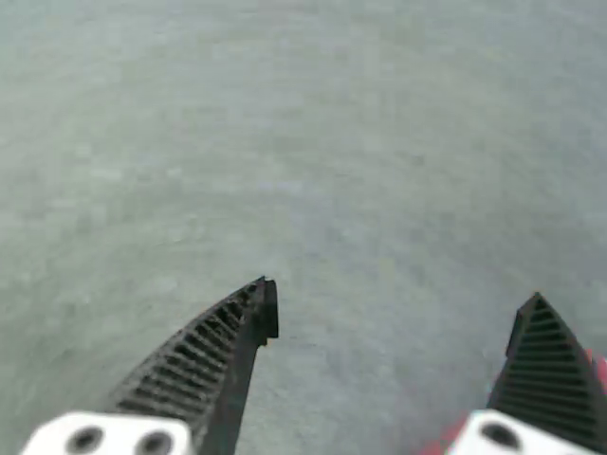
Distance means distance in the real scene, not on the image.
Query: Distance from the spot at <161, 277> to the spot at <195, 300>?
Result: Estimated: 29 millimetres.
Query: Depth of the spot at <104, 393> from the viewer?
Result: 293 millimetres or so.
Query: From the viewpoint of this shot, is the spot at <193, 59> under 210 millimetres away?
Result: No.
